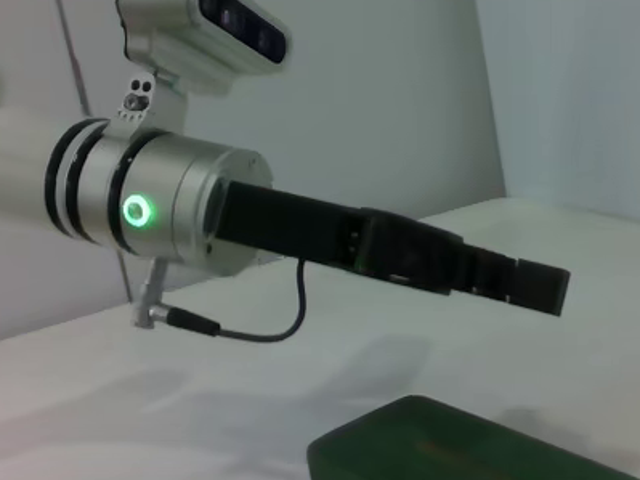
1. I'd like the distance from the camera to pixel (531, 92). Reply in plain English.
Close to 84.1 centimetres.
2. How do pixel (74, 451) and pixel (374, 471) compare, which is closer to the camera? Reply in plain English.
Pixel (374, 471) is closest.
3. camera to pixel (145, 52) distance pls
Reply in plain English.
About 40.6 centimetres.
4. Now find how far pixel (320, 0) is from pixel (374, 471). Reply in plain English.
The distance is about 52.3 centimetres.
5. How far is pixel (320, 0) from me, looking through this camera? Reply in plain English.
That's 82.4 centimetres.
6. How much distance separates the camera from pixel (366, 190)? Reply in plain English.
It's about 88.1 centimetres away.
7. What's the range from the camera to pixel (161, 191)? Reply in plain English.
Estimated at 37.5 centimetres.
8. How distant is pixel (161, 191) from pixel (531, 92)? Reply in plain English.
Close to 53.9 centimetres.
